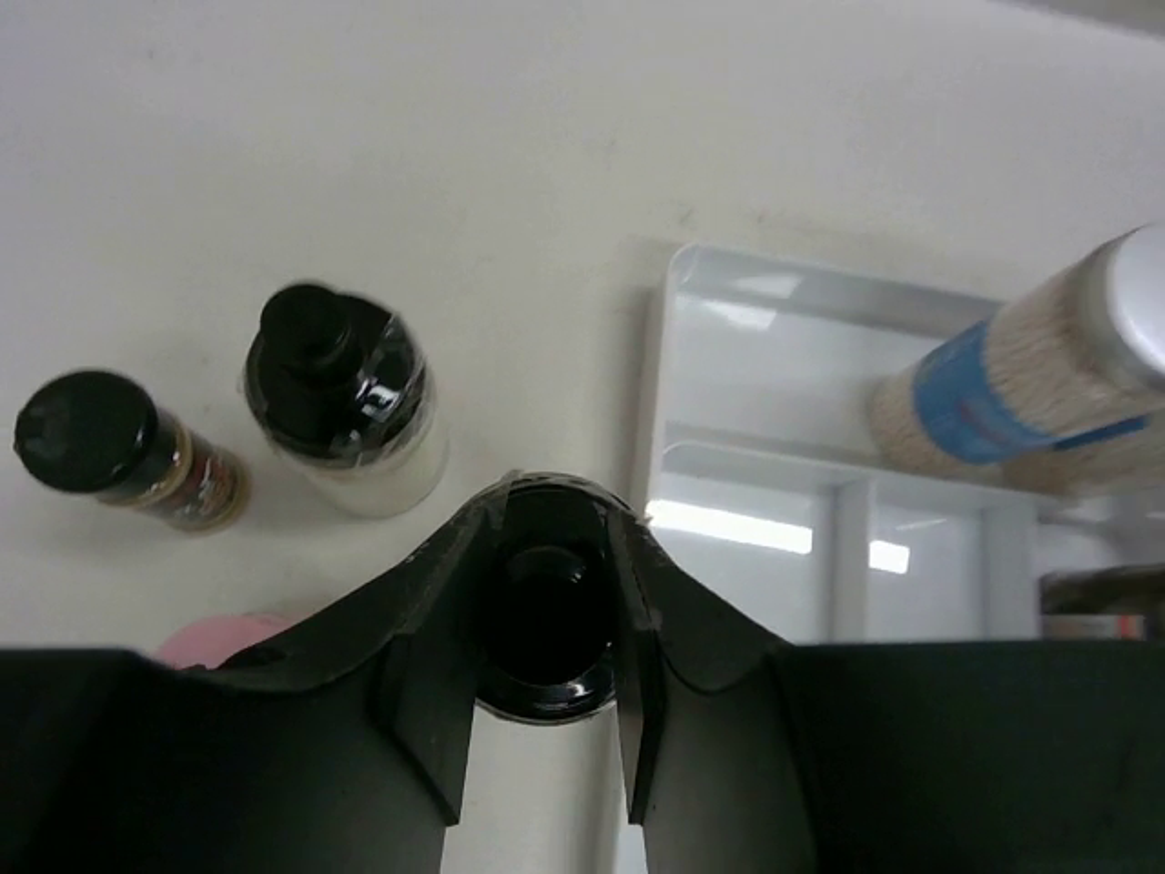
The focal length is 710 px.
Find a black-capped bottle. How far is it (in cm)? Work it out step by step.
Location: (337, 381)
Edge pixels: (272, 444), (421, 352)
Size in pixels = √((421 − 272)² + (444 − 352)²) = 175 px
True size ≈ 5.6 cm
Depth = focal length × true size ÷ size in pixels = 710 × 5.6 ÷ 175 = 22.7 cm
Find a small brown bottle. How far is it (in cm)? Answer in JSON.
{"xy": [95, 437], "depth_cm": 21.9}
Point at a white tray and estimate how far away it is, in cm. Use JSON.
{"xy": [767, 490], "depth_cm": 34.7}
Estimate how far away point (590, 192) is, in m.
0.38
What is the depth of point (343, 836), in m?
0.07
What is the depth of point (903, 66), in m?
0.43
